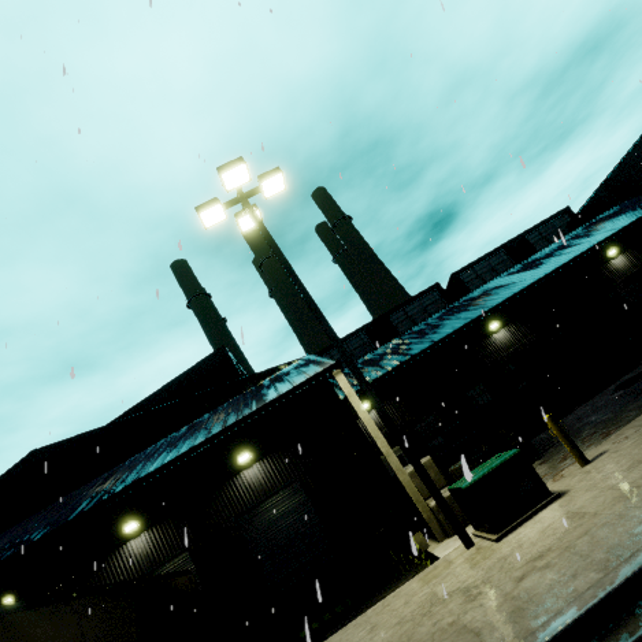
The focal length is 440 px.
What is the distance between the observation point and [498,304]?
20.0 metres

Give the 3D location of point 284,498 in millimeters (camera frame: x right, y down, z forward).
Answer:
(-1481, 7278, 17616)

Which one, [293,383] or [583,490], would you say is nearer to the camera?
[583,490]

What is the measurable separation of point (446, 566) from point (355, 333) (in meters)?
21.7

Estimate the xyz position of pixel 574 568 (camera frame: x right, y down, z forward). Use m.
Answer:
(3.01, 2.94, 4.99)

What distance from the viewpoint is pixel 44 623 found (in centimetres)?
865

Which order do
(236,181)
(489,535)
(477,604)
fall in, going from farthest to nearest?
1. (236,181)
2. (489,535)
3. (477,604)

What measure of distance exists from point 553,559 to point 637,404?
8577 mm

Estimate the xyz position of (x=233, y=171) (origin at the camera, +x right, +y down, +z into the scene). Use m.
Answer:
(-2.06, -3.53, 10.64)

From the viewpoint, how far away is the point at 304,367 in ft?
52.4

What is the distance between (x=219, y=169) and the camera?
10.5m

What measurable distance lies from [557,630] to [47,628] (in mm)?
9515

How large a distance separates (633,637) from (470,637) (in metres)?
1.92

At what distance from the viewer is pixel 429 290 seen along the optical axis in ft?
100

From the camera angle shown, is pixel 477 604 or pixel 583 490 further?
pixel 583 490

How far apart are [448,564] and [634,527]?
161 inches

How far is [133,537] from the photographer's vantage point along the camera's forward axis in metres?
17.1

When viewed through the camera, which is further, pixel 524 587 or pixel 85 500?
pixel 85 500

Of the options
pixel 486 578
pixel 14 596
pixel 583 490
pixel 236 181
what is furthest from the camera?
pixel 14 596

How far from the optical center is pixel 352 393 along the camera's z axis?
1288cm

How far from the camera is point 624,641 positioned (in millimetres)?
3663

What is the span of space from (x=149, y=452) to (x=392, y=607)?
463 inches

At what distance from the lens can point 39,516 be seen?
16.1 metres
